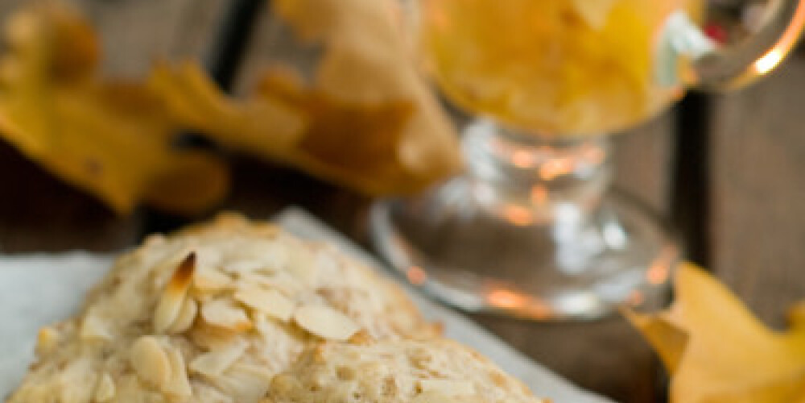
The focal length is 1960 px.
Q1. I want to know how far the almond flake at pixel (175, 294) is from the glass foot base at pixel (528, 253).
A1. Roughly 11.7cm.

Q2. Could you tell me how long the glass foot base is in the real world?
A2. Roughly 6.8cm.

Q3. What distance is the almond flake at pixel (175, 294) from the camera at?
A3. Roughly 35.7cm.

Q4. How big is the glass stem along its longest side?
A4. Roughly 3.4cm.

